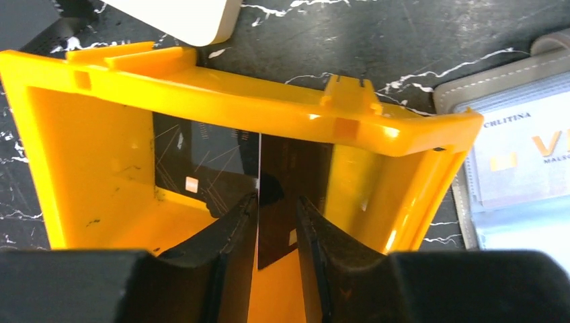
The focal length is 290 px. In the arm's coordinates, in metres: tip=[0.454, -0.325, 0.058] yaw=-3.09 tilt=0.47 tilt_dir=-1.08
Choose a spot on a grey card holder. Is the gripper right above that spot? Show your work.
Grey card holder: pixel (537, 75)
Where the gripper would land: (275, 198)
Error right in the picture ≈ 0.112 m
Error up in the picture ≈ 0.061 m
Picture right, in the arm's axes = (cos(yaw), sin(yaw)) = (cos(-3.09), sin(-3.09)) = (-0.999, -0.052)
Picture up, in the arm's axes = (-sin(yaw), cos(yaw)) = (0.052, -0.999)
Move = error right · picture right + error up · picture up = 0.112 · (-0.999, -0.052) + 0.061 · (0.052, -0.999) = (-0.109, -0.067) m
Goal = tip + move = (0.454, -0.325) + (-0.109, -0.067) = (0.345, -0.392) m
Length of the move = √((-0.109)² + (-0.067)²) = 0.128 m
Lined up (within 0.02 m)? 0.128 ≥ 0.02, so no
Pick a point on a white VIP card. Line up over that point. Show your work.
White VIP card: pixel (521, 148)
Where the gripper would land: (275, 198)
Error right in the picture ≈ 0.115 m
Error up in the picture ≈ 0.028 m
Picture right, in the arm's axes = (cos(yaw), sin(yaw)) = (cos(-3.09), sin(-3.09)) = (-0.999, -0.052)
Picture up, in the arm's axes = (-sin(yaw), cos(yaw)) = (0.052, -0.999)
Move = error right · picture right + error up · picture up = 0.115 · (-0.999, -0.052) + 0.028 · (0.052, -0.999) = (-0.113, -0.034) m
Goal = tip + move = (0.454, -0.325) + (-0.113, -0.034) = (0.341, -0.359) m
Length of the move = √((-0.113)² + (-0.034)²) = 0.118 m
Lined up before the move (within 0.02 m)? 0.118 ≥ 0.02, so no
